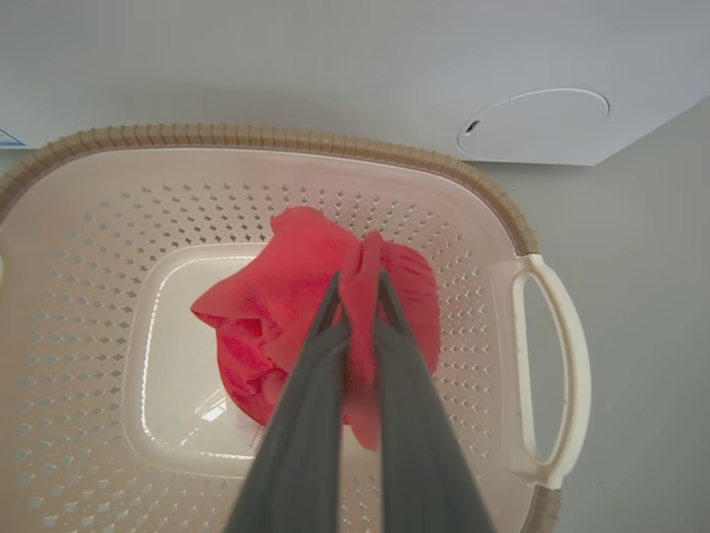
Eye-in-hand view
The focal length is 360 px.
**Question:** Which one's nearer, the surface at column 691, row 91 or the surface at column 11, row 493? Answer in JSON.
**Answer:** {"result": "surface at column 11, row 493"}

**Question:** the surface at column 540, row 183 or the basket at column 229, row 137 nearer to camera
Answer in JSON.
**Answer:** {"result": "basket at column 229, row 137"}

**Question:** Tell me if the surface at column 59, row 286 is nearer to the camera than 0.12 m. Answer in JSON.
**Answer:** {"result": false}

